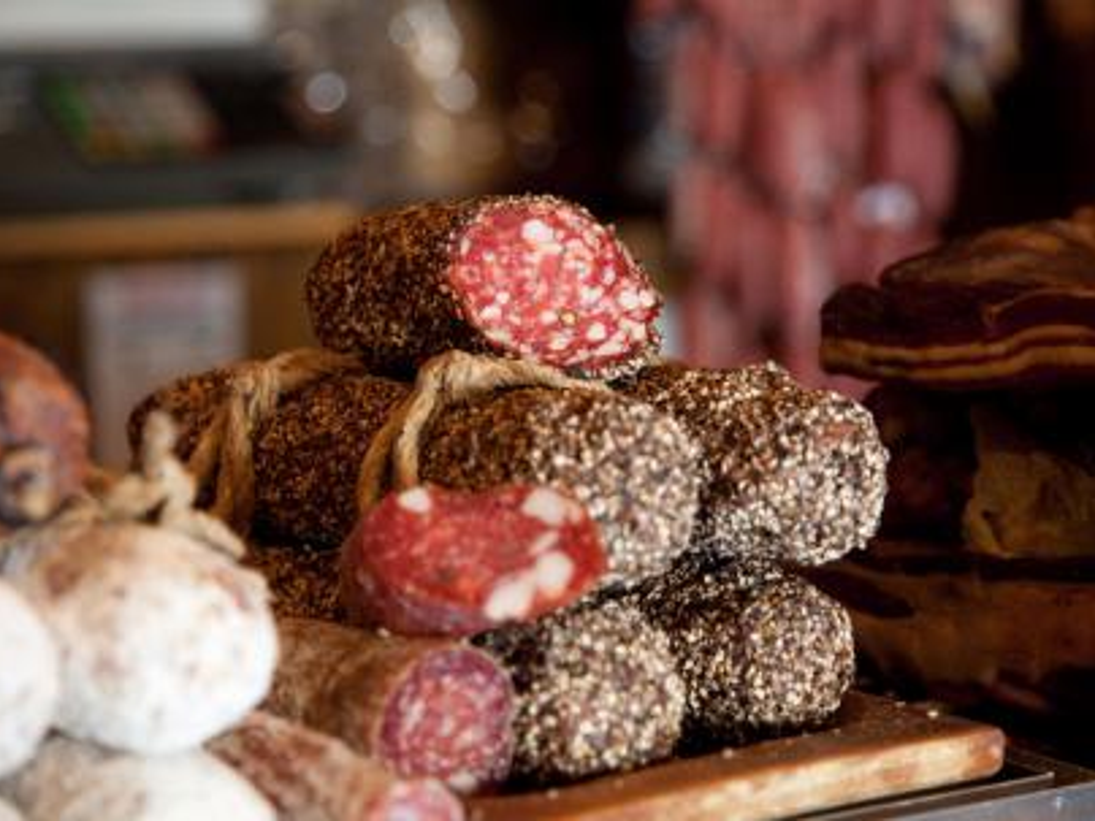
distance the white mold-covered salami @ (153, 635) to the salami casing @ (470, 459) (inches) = 6
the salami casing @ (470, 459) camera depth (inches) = 44
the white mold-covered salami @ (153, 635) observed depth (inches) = 39
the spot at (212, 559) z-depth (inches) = 41
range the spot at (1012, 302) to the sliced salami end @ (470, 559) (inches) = 14
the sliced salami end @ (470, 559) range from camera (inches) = 42
